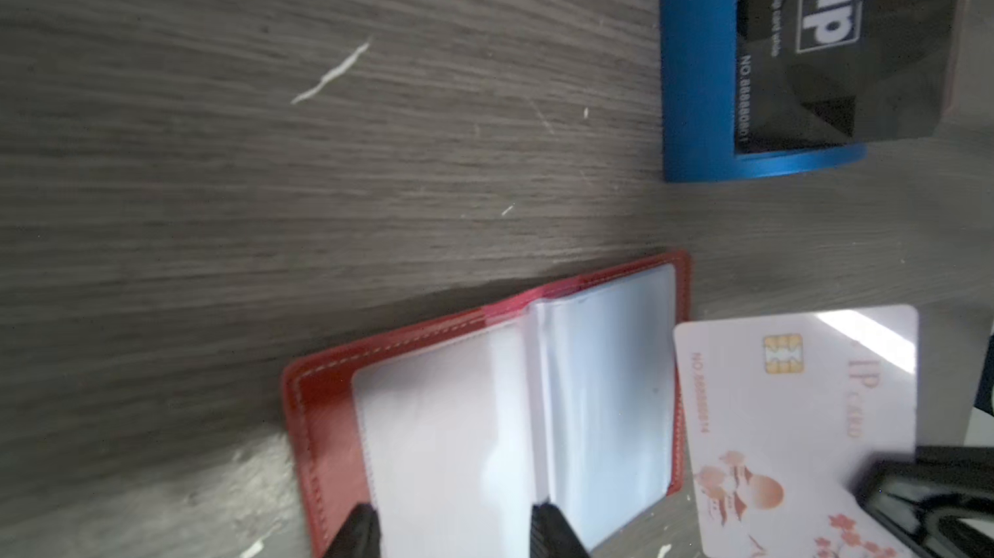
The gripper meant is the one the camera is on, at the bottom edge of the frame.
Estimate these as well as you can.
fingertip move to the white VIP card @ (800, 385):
10 cm to the right; 1 cm up; 3 cm forward
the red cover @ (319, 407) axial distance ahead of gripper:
3 cm
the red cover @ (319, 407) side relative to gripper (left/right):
left
